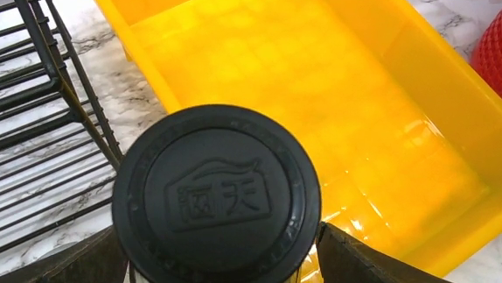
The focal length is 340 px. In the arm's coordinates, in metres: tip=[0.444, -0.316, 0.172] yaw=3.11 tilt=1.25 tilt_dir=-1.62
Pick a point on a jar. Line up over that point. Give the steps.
Jar: pixel (216, 194)
Spot straight below the gripper: (218, 232)
Gap right in the picture: about -0.002 m
Gap up in the picture: about -0.003 m
Picture right, in the arm's axes = (cos(yaw), sin(yaw)) = (cos(3.11), sin(3.11)) = (-1.000, 0.032)
Picture up, in the arm's axes = (-sin(yaw), cos(yaw)) = (-0.032, -1.000)
Move = gap right * picture right + gap up * picture up = -0.002 * (-1.000, 0.032) + (-0.003) * (-0.032, -1.000) = (0.002, 0.003) m
Goal = tip + move = (0.444, -0.316) + (0.002, 0.003) = (0.446, -0.313) m
Length of the move = sqrt(0.002^2 + 0.003^2) = 0.004 m
Lined up before moving (within 0.02 m)? 0.004 < 0.02, so yes
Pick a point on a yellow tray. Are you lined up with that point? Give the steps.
Yellow tray: pixel (402, 131)
Spot straight below the gripper: (218, 232)
Gap right in the picture: about 0.185 m
Gap up in the picture: about 0.141 m
Picture right, in the arm's axes = (cos(yaw), sin(yaw)) = (cos(3.11), sin(3.11)) = (-1.000, 0.032)
Picture up, in the arm's axes = (-sin(yaw), cos(yaw)) = (-0.032, -1.000)
Move = gap right * picture right + gap up * picture up = 0.185 * (-1.000, 0.032) + 0.141 * (-0.032, -1.000) = (-0.190, -0.135) m
Goal = tip + move = (0.444, -0.316) + (-0.190, -0.135) = (0.254, -0.451) m
Length of the move = sqrt((-0.190)^2 + (-0.135)^2) = 0.233 m
Lined up (within 0.02 m)? 0.233 >= 0.02, so no
